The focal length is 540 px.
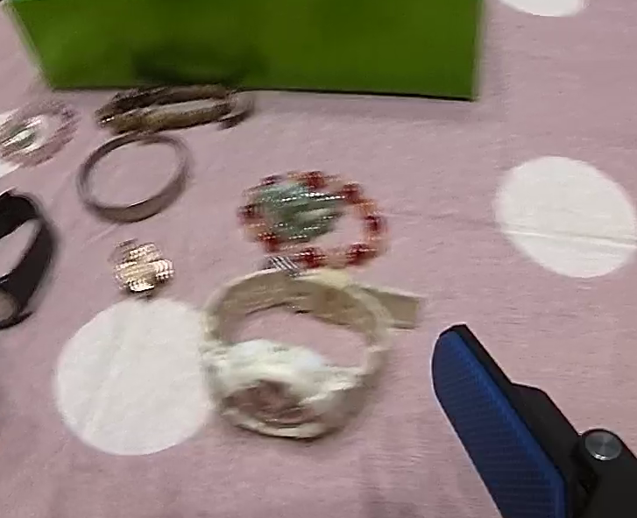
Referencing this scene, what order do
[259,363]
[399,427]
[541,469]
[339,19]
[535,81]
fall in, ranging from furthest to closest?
[535,81] > [339,19] > [399,427] > [259,363] > [541,469]

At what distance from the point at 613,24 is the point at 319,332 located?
298 mm

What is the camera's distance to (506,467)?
0.293 feet

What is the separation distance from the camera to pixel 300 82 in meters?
0.287

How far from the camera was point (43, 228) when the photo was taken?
231mm

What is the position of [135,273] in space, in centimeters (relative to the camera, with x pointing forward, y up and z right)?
(22.3, -0.7, -7.8)

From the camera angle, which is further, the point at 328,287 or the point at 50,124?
the point at 50,124

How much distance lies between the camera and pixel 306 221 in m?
0.237

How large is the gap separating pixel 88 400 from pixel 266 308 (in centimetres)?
8.2

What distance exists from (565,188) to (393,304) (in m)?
0.110

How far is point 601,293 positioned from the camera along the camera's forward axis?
209mm

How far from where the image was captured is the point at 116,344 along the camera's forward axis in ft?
0.699

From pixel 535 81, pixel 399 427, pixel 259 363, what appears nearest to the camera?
pixel 259 363

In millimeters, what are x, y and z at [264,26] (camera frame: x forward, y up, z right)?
(258, 118, -25)

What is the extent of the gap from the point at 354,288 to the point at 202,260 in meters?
0.074

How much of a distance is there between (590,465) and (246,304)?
0.512 ft

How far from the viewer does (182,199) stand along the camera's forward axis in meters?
0.256

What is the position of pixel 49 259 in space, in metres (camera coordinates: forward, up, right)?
(0.231, -0.003, -0.125)

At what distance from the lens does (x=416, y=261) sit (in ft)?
0.743

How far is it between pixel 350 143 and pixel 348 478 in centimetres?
16.1

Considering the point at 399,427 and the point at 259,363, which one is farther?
the point at 399,427

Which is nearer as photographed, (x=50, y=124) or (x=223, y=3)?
(x=223, y=3)

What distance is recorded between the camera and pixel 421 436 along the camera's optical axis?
0.185 m
